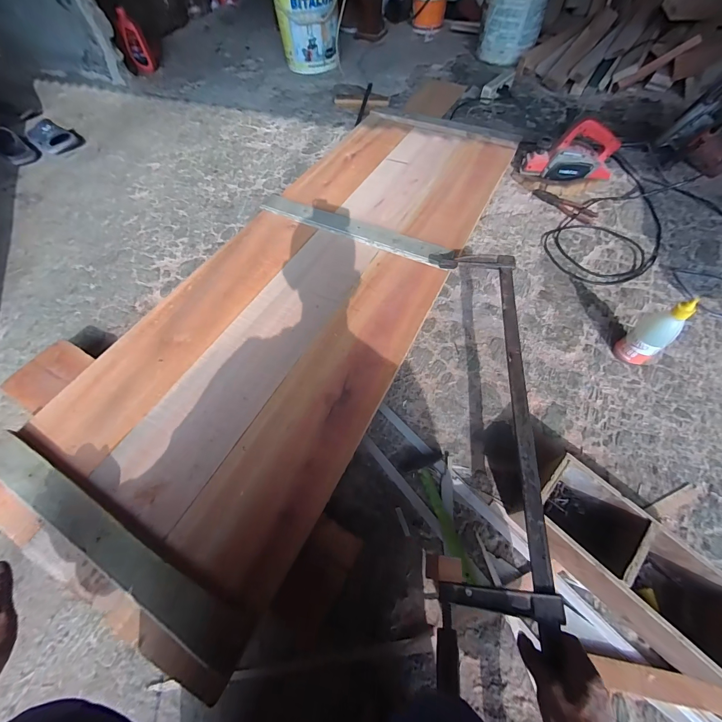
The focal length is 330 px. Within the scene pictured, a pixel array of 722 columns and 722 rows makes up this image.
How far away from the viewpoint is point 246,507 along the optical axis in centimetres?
54.1

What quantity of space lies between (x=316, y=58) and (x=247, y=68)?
1.345 ft

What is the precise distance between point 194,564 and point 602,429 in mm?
792

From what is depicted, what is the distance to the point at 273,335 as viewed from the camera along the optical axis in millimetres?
735

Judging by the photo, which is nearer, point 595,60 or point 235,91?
point 595,60

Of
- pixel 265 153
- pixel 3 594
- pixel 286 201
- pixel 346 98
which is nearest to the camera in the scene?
pixel 3 594

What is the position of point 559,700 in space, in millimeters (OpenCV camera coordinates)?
(224, 382, 369)

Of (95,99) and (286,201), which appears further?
(95,99)

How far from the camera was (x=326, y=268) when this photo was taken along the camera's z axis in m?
0.839

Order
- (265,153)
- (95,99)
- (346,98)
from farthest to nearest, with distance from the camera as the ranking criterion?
(95,99) → (346,98) → (265,153)

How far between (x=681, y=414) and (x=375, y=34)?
2.262 m

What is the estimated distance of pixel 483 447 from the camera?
672mm

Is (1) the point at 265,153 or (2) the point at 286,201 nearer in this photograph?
(2) the point at 286,201

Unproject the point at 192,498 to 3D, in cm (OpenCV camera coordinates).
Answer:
(-28.6, 23.2, 55.4)

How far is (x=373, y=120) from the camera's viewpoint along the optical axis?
1284 millimetres

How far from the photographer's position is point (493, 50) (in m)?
1.519

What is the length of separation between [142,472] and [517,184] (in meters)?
1.304

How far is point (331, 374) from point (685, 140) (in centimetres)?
131.6

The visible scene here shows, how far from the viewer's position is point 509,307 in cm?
68.8

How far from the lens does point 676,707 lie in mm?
470

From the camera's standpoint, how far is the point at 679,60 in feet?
4.305

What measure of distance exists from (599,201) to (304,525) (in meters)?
1.237

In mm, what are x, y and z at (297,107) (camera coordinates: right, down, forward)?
(-278, -1120, 1445)
